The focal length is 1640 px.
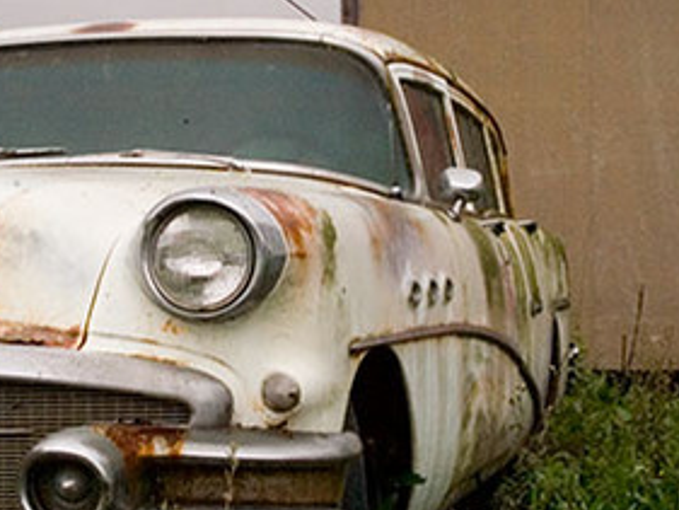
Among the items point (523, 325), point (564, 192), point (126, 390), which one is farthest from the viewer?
point (564, 192)

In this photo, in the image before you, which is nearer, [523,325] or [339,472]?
[339,472]

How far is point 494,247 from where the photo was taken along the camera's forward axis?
4.47 metres

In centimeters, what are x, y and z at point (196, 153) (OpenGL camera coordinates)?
(-32, 23, -372)

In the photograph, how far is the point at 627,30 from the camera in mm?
8472

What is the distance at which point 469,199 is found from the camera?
13.0ft

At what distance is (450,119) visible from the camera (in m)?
4.61

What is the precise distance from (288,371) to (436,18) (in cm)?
599

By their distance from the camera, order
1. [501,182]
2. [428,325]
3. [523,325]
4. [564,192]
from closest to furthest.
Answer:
[428,325], [523,325], [501,182], [564,192]

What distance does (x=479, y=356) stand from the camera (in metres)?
4.05

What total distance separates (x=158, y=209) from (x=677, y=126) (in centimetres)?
595

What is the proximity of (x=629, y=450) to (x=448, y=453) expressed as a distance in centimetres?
184

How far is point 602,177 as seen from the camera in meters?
8.44

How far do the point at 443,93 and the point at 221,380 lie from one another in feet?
6.61

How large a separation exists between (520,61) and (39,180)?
18.5 ft

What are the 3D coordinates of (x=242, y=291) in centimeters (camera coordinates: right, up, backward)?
(-16, -6, -276)

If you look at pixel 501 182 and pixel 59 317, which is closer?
pixel 59 317

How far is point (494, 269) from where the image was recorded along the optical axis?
14.3 ft

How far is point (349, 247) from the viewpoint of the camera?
9.95 feet

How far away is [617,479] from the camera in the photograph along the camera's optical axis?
15.7 feet

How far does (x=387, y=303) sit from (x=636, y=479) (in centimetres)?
176

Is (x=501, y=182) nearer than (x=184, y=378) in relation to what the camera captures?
No

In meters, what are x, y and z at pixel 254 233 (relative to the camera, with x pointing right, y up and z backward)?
(-0.14, 0.04, -2.77)
